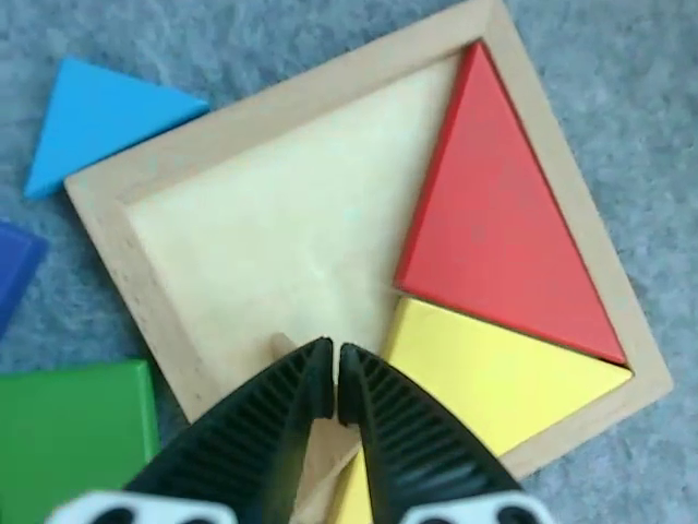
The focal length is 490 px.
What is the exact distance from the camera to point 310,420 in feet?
0.362

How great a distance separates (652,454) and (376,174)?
0.119 meters

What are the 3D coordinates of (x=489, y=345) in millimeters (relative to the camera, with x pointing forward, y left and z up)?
(130, -33, -22)

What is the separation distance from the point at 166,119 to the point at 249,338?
0.056 metres

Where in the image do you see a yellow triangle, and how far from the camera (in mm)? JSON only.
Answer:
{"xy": [491, 377], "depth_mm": 130}

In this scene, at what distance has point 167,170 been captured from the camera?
0.115 meters

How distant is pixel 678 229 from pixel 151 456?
0.158 m

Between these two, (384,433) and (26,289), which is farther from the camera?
(26,289)

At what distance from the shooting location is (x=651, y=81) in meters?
0.145

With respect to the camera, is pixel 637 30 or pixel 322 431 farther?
pixel 637 30

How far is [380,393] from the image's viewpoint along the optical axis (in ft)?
0.335

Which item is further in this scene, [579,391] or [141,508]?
[579,391]

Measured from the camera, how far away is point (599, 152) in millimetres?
143

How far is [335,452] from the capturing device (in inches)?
4.73

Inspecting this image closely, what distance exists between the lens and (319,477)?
0.121 metres

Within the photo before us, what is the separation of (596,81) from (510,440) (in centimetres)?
10.4

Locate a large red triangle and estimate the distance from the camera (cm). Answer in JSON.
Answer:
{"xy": [491, 218], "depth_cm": 13.0}

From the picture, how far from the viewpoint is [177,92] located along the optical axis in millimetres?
115

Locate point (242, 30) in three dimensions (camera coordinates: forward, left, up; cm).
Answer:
(12.4, 3.0, 5.8)
